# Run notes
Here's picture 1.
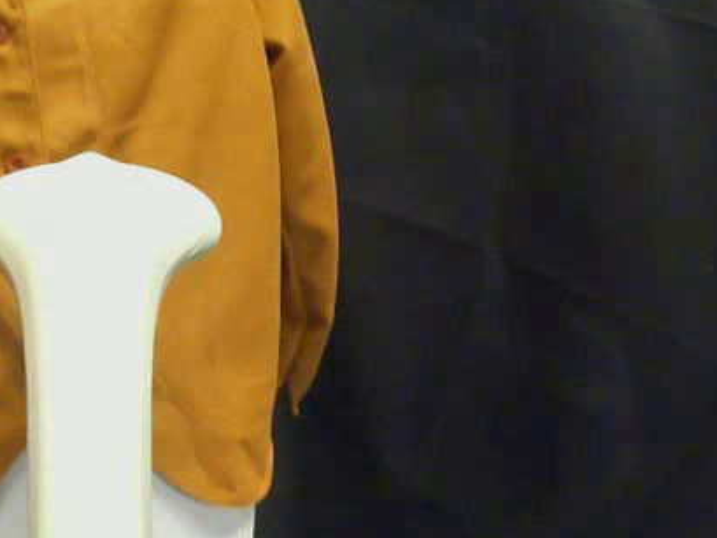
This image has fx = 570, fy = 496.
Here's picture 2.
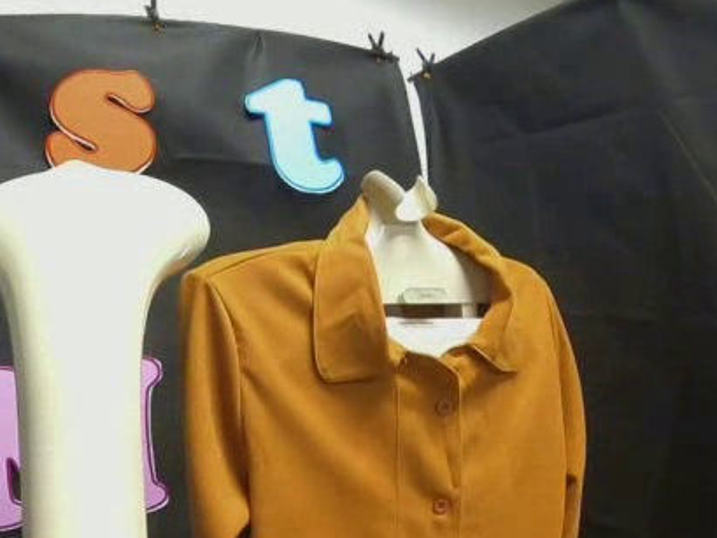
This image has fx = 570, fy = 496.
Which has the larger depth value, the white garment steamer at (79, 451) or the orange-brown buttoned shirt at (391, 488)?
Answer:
orange-brown buttoned shirt
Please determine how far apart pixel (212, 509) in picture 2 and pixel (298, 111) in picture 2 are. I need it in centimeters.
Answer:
102.0
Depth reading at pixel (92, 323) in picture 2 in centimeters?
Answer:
12.3
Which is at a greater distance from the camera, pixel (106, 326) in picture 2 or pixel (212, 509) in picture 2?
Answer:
pixel (212, 509) in picture 2
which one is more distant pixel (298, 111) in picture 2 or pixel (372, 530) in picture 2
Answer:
pixel (298, 111) in picture 2
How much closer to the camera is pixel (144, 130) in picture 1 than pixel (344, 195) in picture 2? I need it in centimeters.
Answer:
90.0
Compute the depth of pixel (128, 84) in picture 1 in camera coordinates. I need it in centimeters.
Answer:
32.5
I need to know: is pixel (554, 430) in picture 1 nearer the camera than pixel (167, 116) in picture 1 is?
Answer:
no
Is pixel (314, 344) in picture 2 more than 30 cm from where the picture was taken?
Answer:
yes
